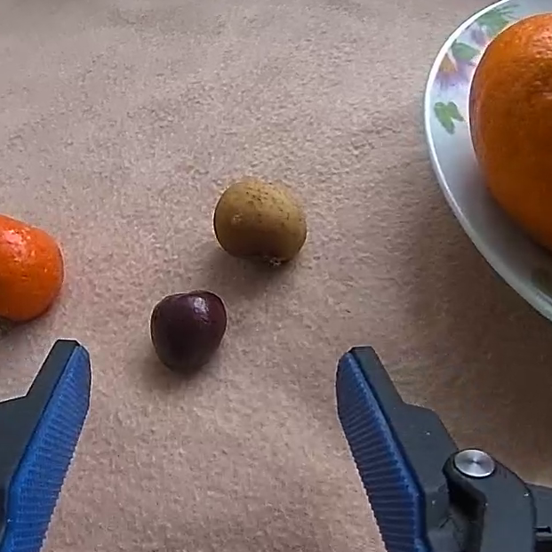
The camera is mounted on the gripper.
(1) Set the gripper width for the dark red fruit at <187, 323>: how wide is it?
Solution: 2.2 cm.
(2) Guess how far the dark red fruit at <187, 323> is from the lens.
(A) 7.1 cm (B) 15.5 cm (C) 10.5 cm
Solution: B
